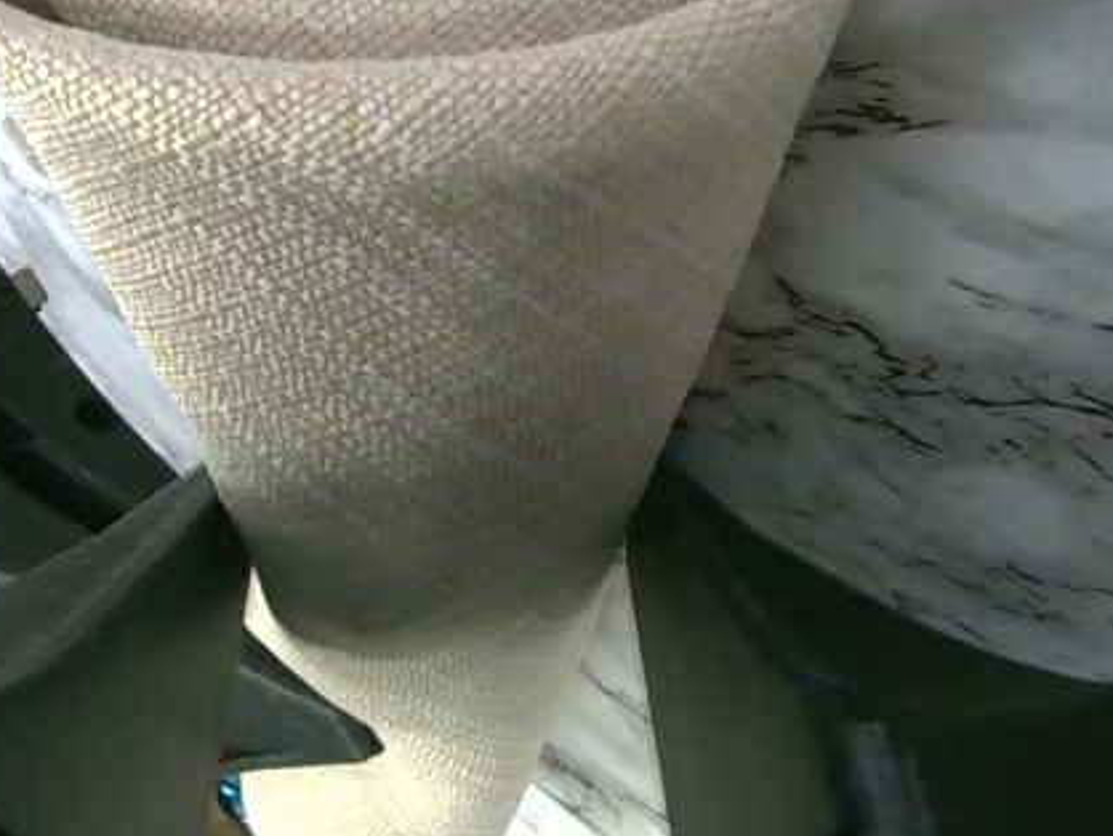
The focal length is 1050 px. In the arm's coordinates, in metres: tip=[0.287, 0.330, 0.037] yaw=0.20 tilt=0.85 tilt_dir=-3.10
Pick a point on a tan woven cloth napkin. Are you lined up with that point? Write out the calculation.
Tan woven cloth napkin: at (411, 145)
Spot straight below the gripper: (438, 476)
Offset right in the image ≈ 0.027 m (measured in the arm's xy plane; from this camera angle, the point appears left of the landing spot)
Offset up in the image ≈ 0.077 m
Image right, in the arm's axes = (cos(yaw), sin(yaw)) = (cos(0.20), sin(0.20)) = (0.980, 0.199)
Image up, in the arm's axes = (-sin(yaw), cos(yaw)) = (-0.199, 0.980)
Move = offset right × image right + offset up × image up = 0.027 × (0.980, 0.199) + 0.077 × (-0.199, 0.980) = (0.011, 0.081) m
Goal = tip + move = (0.287, 0.330) + (0.011, 0.081) = (0.298, 0.411) m
Length of the move = √(0.011² + 0.081²) = 0.082 m
Lined up (within 0.02 m)? 0.082 ≥ 0.02, so no
